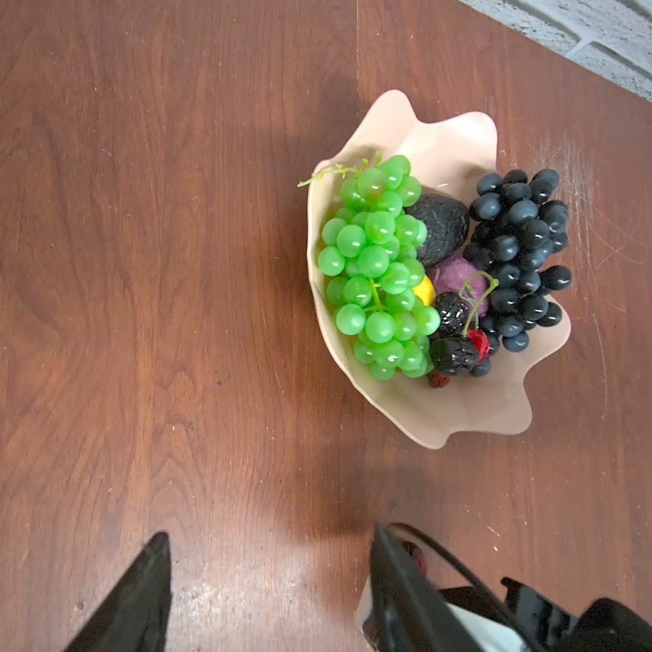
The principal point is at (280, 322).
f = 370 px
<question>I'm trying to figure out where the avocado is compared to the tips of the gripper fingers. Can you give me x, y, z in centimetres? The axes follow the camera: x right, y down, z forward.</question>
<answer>[12.3, -12.7, 18.0]</answer>
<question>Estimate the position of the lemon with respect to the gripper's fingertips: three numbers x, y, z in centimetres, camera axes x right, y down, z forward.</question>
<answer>[11.0, -8.1, 17.1]</answer>
